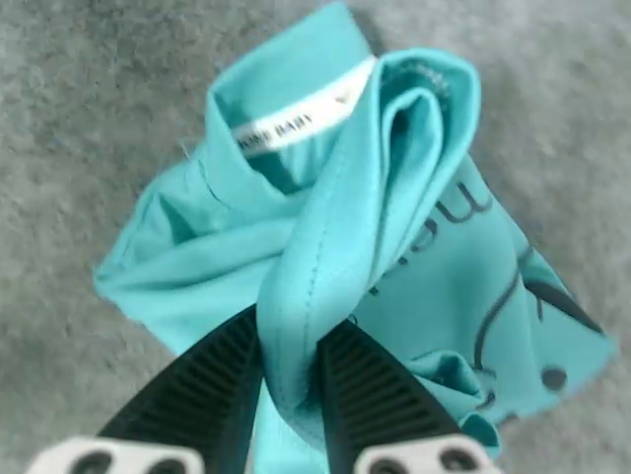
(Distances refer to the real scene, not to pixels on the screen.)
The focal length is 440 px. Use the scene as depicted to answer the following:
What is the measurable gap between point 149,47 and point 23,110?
0.050 metres

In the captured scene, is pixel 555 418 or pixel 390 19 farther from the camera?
pixel 555 418

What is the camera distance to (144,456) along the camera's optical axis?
72 millimetres

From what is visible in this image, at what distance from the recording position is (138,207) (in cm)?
15.8

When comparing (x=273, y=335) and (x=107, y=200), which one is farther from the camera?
(x=107, y=200)

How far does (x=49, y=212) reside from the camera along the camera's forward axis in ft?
0.545

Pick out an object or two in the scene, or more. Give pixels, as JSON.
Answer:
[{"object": "teal shirt", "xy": [425, 247]}]

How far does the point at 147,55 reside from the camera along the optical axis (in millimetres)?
152

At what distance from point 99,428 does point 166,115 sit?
0.455 feet

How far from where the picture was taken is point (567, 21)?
0.155 metres

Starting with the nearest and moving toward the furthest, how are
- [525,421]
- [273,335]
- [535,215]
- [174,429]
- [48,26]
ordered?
[174,429], [273,335], [48,26], [535,215], [525,421]

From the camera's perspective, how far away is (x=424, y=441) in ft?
0.255

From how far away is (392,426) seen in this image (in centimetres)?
8.4

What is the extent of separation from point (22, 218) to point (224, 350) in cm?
11.4

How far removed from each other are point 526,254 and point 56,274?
181 mm

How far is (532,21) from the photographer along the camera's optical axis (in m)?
0.155

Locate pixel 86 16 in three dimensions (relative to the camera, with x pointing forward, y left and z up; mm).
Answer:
(148, 79, 73)

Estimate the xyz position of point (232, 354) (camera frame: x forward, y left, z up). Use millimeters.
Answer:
(103, 22, -27)
